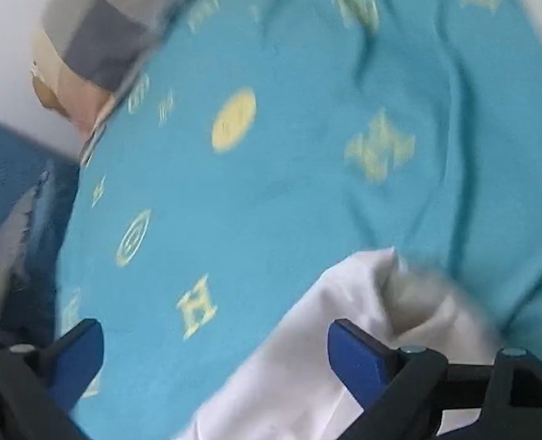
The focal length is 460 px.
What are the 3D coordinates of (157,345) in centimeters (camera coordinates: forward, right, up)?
(40.5, -10.2, -11.5)

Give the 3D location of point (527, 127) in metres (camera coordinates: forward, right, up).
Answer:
(0.239, 0.152, 0.053)

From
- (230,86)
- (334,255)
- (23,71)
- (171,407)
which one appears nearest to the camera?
(334,255)

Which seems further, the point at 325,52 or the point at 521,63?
the point at 325,52

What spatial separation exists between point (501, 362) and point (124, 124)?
2.614 feet

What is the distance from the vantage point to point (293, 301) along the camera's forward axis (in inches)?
11.81

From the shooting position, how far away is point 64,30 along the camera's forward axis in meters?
0.899

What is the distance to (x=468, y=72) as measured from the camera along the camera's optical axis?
0.290 metres

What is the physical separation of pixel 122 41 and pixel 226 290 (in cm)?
69.8

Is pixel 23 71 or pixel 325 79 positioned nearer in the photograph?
pixel 325 79

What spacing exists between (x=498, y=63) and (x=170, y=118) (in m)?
0.458

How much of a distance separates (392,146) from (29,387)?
274mm

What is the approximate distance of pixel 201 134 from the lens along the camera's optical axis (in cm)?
52.0

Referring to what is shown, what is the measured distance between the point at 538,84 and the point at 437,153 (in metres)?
0.080

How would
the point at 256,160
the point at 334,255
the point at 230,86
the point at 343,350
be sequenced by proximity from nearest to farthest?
1. the point at 343,350
2. the point at 334,255
3. the point at 256,160
4. the point at 230,86

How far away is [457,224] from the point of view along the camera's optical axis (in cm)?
23.4

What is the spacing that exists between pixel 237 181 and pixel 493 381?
0.354 metres

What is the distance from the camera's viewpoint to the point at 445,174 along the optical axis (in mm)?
256

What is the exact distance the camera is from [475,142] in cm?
26.1

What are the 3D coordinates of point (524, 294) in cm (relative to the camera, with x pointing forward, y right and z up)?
(18.5, 11.6, -3.3)

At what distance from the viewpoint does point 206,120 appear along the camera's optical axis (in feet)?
1.723

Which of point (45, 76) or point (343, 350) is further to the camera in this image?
point (45, 76)

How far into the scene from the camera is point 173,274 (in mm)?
436
